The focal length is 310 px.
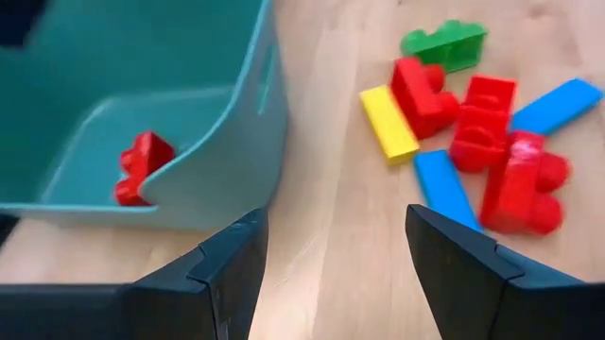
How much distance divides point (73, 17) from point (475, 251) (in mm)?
358

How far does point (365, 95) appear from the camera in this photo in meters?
0.265

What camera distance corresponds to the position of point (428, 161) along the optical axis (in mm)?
223

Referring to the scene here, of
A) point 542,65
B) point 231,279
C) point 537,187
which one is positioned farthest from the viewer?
point 542,65

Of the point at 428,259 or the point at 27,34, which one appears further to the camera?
the point at 27,34

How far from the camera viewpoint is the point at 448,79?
10.76 inches

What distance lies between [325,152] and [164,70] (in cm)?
18.9

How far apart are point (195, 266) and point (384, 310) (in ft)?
0.532

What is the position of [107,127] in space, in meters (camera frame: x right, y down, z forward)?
(-0.215, -0.050, 0.331)

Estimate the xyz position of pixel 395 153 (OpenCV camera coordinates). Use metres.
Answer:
(0.068, -0.015, 0.232)

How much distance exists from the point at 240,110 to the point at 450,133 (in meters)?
0.175

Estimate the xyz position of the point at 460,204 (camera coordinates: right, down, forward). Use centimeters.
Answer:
(10.4, 2.1, 20.3)

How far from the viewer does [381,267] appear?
207 mm

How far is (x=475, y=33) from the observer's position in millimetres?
252

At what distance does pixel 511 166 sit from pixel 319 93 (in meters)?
0.173

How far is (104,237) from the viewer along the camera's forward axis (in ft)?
0.862

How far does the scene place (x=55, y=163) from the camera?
31.0cm

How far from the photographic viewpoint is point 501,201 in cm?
18.2

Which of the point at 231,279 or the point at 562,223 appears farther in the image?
the point at 562,223

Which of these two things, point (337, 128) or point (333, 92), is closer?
point (337, 128)

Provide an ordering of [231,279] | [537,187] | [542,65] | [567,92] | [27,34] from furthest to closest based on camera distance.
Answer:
[542,65], [567,92], [537,187], [27,34], [231,279]

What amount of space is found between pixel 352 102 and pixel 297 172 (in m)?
0.085

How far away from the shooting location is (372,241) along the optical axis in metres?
0.217
